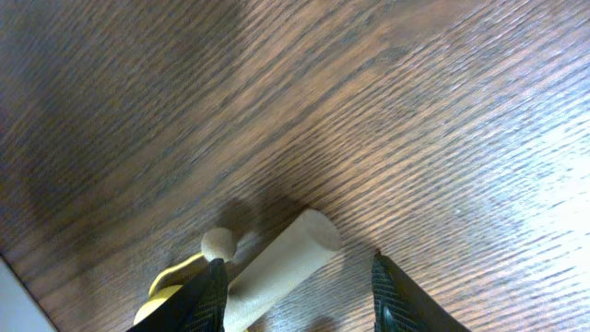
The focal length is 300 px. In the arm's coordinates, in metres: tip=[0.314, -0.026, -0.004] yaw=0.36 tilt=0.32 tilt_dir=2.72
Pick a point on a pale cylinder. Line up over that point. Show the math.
Pale cylinder: pixel (300, 252)
Where the gripper would land: (291, 274)
Offset right in the image ≈ 0.005 m
Offset up in the image ≈ 0.013 m
Image right, in the arm's axes = (cos(yaw), sin(yaw)) = (cos(0.36), sin(0.36)) = (0.936, 0.352)
Image up, in the arm's axes = (-sin(yaw), cos(yaw)) = (-0.352, 0.936)
Move = offset right * image right + offset up * image up = 0.005 * (0.936, 0.352) + 0.013 * (-0.352, 0.936) = (0.000, 0.014) m
Goal = tip + move = (0.314, -0.026) + (0.000, 0.014) = (0.314, -0.012) m
Distance to move = sqrt(0.000^2 + 0.014^2) = 0.014 m
Lined up already (within 0.02 m)? 0.014 < 0.02, so yes
